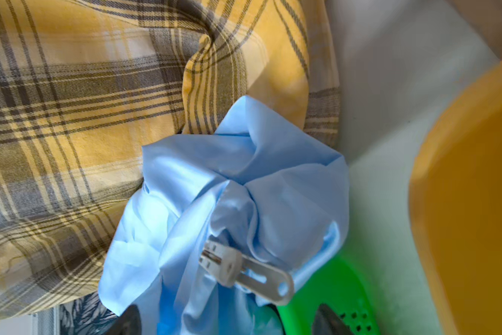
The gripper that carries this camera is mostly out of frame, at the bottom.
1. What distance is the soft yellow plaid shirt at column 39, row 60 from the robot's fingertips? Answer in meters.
around 0.249 m
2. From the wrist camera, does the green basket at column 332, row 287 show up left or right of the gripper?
right
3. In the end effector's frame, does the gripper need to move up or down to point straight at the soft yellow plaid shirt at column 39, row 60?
up
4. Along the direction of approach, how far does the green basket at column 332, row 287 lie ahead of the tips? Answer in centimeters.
around 6.4 cm
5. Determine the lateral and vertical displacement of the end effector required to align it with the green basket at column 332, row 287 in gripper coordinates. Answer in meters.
right 0.075 m, down 0.059 m
